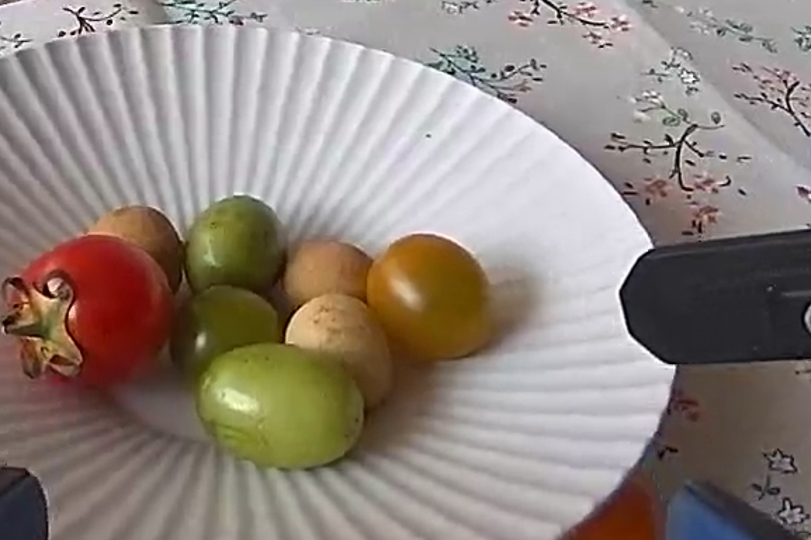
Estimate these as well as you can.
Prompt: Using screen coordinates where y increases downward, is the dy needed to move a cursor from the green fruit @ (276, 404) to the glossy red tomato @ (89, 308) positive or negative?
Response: Negative

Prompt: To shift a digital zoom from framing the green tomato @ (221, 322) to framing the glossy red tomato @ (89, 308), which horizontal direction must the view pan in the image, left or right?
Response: Left

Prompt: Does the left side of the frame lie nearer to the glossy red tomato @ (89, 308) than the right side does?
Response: Yes

